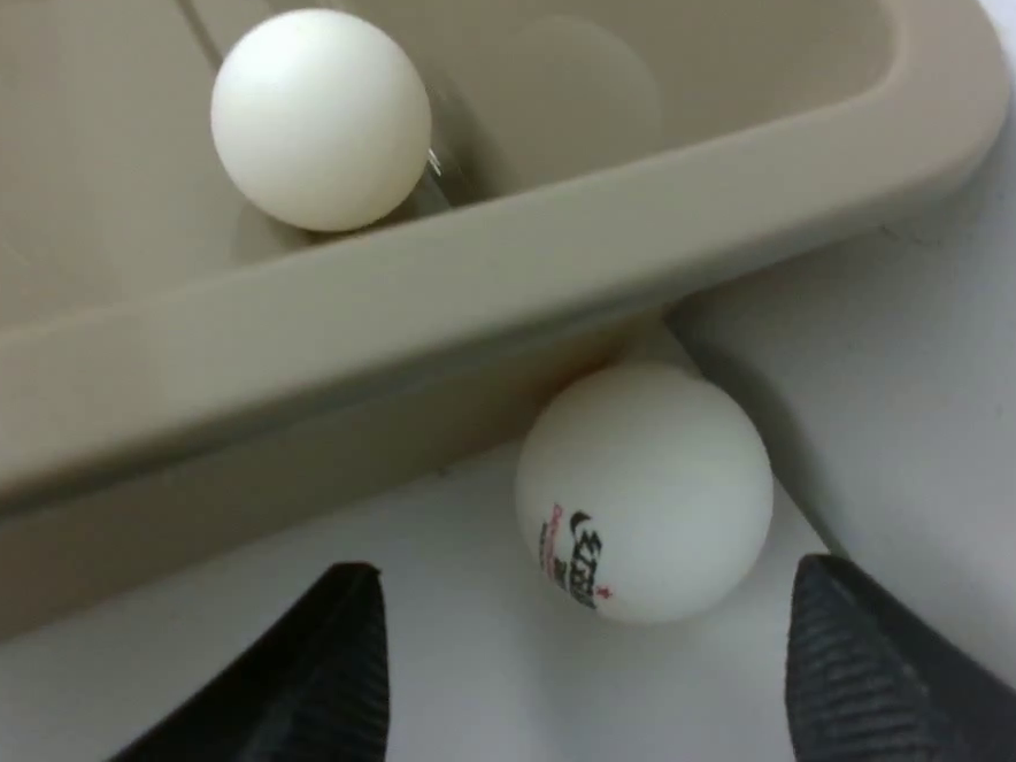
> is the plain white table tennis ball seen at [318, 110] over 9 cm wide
nope
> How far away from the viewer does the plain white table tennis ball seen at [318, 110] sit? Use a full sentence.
The distance from the camera to the plain white table tennis ball seen at [318, 110] is 18.0 cm.
